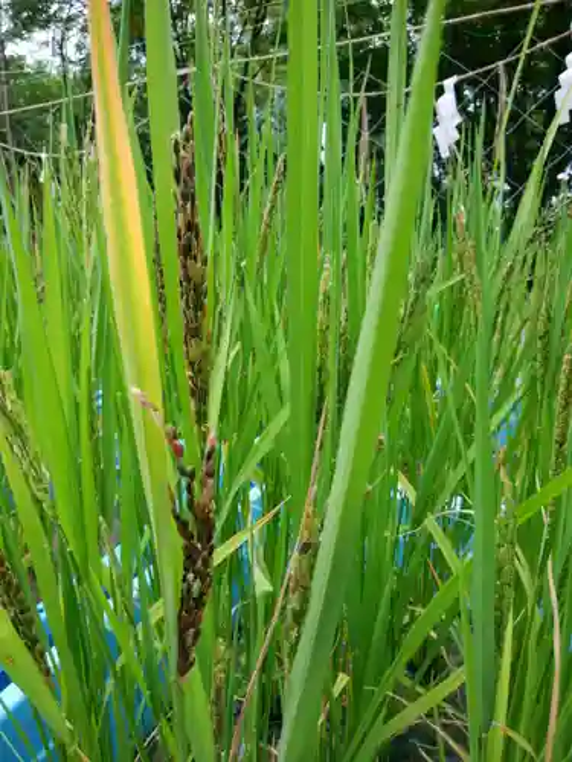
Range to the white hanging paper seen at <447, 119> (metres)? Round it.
2.9 m
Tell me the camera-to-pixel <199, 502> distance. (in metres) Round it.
1.3 m
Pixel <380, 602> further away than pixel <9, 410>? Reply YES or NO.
YES
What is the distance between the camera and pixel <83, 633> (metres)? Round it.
1.7 m
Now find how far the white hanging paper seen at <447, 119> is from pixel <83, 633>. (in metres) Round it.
1.8 m
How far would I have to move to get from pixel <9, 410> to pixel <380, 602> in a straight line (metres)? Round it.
0.6 m
